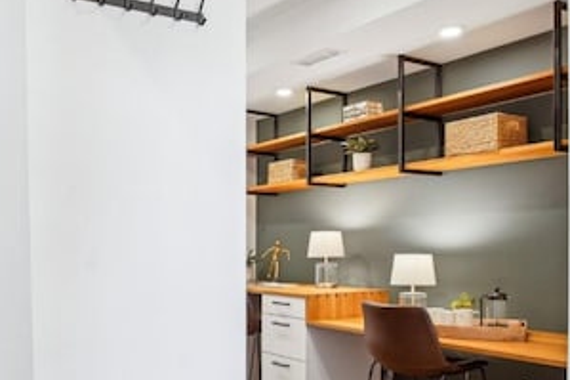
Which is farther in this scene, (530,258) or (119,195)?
(530,258)

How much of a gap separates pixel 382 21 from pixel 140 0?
1.87m

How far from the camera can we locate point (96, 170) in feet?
5.93

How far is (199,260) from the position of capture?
6.57 feet

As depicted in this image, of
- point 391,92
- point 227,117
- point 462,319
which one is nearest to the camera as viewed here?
point 227,117

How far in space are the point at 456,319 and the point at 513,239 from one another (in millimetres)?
574

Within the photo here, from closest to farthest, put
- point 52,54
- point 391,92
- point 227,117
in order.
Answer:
point 52,54, point 227,117, point 391,92

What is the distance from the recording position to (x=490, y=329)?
3.36m

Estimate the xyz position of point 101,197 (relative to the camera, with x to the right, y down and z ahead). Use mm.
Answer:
(-538, 23, 1812)

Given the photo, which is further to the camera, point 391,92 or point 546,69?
point 391,92

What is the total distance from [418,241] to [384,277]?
41 cm

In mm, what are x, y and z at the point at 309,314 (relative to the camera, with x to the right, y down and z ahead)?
(145, 781, 3989)

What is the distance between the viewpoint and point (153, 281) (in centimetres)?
190

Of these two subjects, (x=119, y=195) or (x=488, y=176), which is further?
(x=488, y=176)

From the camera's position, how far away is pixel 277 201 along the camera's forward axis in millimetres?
5713

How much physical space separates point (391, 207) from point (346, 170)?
1.34 feet

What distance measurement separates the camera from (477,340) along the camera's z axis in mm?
3336

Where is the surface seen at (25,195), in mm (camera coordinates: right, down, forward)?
(-734, 15, 1722)

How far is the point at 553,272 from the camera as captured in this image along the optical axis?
11.9 ft

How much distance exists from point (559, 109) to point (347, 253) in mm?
2084

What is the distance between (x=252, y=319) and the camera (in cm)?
468

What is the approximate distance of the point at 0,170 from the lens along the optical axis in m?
1.98

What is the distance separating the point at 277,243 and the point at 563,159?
2609 millimetres
